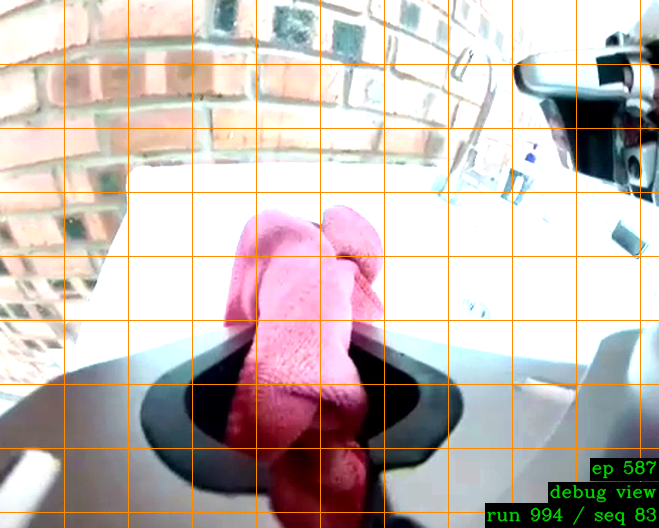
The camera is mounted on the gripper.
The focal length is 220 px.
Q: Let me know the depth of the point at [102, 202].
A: 19.1 cm.
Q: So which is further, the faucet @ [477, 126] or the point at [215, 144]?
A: Farther: the faucet @ [477, 126]
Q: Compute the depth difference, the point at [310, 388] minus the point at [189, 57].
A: I'd say -6.3 cm.
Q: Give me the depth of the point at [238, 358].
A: That's 8.6 cm.
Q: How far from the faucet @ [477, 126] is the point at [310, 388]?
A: Somewhere around 43.0 cm.
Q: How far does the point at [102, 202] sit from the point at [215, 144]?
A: Straight line: 17.0 cm.
